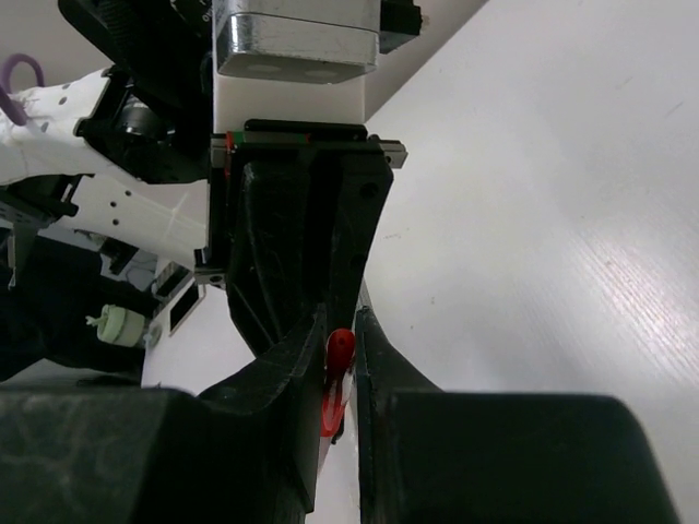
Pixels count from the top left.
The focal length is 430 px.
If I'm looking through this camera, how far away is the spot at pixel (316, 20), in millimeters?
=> around 110 mm
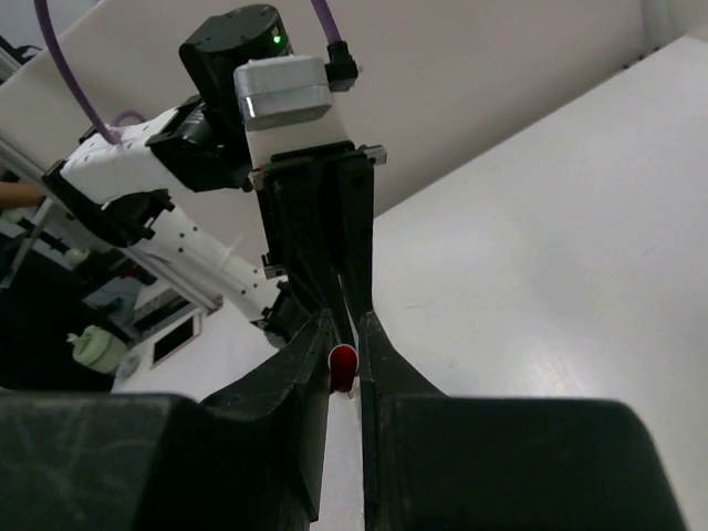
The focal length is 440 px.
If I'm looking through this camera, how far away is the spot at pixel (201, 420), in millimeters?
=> around 41 mm
